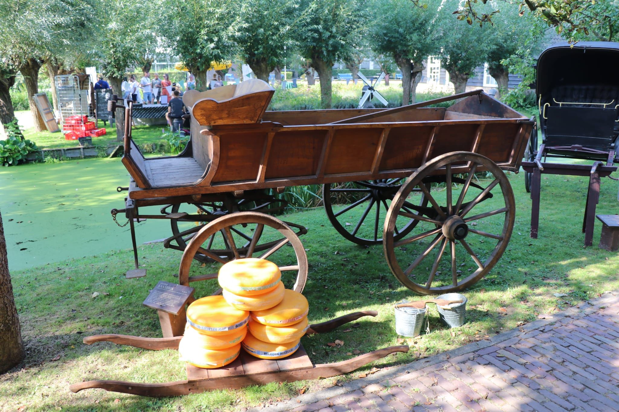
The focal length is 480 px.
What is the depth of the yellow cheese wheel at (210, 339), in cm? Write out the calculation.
Endpoints: (184, 334), (245, 336)
Actual span ≈ 37.5 cm
Apparent span = √((245 - 184)² + (336 - 334)²) = 61 px
Depth = focal length · actual span / apparent span = 480 · 37.5 / 61 = 295.1 cm
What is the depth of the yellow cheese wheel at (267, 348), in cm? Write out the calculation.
Endpoints: (241, 343), (296, 350)
Actual span ≈ 35.7 cm
Apparent span = √((296 - 241)² + (350 - 343)²) = 55 px
Depth = focal length · actual span / apparent span = 480 · 35.7 / 55 = 311.6 cm
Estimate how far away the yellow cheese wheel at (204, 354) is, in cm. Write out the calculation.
Endpoints: (178, 348), (238, 356)
Actual span ≈ 37.0 cm
Apparent span = √((238 - 178)² + (356 - 348)²) = 61 px
Depth = focal length · actual span / apparent span = 480 · 37.0 / 61 = 291.1 cm
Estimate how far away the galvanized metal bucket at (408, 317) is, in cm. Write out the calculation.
Endpoints: (410, 301), (410, 337)
Actual span ≈ 26.6 cm
Apparent span = 337 - 301 = 36 px
Depth = focal length · actual span / apparent span = 480 · 26.6 / 36 = 354.7 cm
